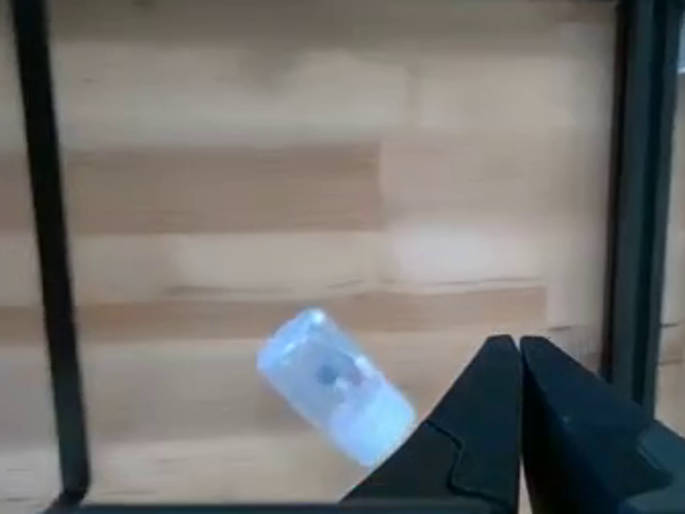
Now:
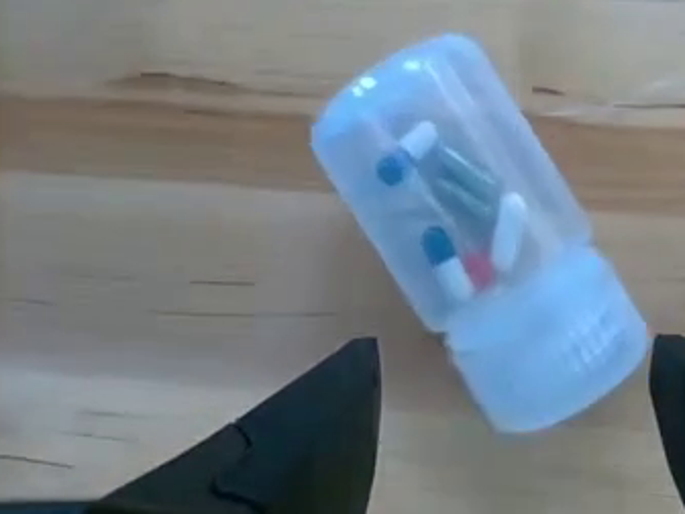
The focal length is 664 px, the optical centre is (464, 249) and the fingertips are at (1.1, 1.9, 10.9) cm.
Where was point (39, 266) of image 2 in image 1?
[120, 391]
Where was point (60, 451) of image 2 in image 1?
[146, 484]
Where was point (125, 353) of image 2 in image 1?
[178, 428]
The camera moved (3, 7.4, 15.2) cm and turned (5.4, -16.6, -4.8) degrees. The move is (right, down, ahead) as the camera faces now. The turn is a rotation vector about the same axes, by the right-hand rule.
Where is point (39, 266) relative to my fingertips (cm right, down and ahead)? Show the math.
In image 1: (120, 391)
Lens distortion: small
With the camera's turn undone = (120, 391) rotated by (-5.4, 16.6, 4.8) degrees = (321, 421)
Disparity in x = 321 - 39 = 282 px
Pixels from centre = 321 - 464 = -143 px
Depth = (focal length * move right - pixels from centre * move ahead) / disparity = (664 * 3 - (-143) * 15.2) / 282 = (1992 - (-2173.6)) / 282 = 4165.6 / 282 = 14.8 cm
Right of the camera = (x - centre x) * depth / focal length = (39 - 464) * 14.8 / 664 = -9.5 cm
Down from the camera = (y - centre y) * depth / focal length = (266 - 249) * 14.8 / 664 = 0.4 cm
Offset = (right, down, depth) - fingertips = (-9.5, 0.4, 14.8) - (1.1, 1.9, 10.9) = (-10.6, -1.5, 3.9) cm
Would the fingertips close on that exact spot? no
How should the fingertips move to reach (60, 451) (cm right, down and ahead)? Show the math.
In image 1: (146, 484)
Lens distortion: small
With the camera's turn undone = (146, 484) rotated by (-5.4, 16.6, 4.8) degrees = (333, 513)
Disparity in x = 333 - 60 = 273 px
Pixels from centre = 333 - 464 = -131 px
Depth = (focal length * move right - pixels from centre * move ahead) / disparity = (664 * 3 - (-131) * 15.2) / 273 = (1992 - (-1991.2)) / 273 = 3983.2 / 273 = 14.6 cm
Right of the camera = (x - centre x) * depth / focal length = (60 - 464) * 14.6 / 664 = -8.9 cm
Down from the camera = (y - centre y) * depth / focal length = (451 - 249) * 14.6 / 664 = 4.4 cm
Offset = (right, down, depth) - fingertips = (-8.9, 4.4, 14.6) - (1.1, 1.9, 10.9) = (-10.0, 2.5, 3.7) cm
Would the fingertips close on that exact spot? no
